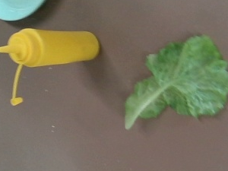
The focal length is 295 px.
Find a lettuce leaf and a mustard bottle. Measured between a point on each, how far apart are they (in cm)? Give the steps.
Lettuce leaf: pixel (181, 85), depth ~ 40.9 cm
Mustard bottle: pixel (51, 48), depth ~ 37.8 cm
Offset across the image ~ 17.9 cm
Depth offset = 40.9 - 37.8 = 3.1 cm
Straight-line distance = sqrt(offset across the image**2 + depth offset**2) = sqrt(17.9**2 + 3.1**2) = 18.2 cm
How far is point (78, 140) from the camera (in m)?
0.522
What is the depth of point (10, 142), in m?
0.594
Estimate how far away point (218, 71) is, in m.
0.394
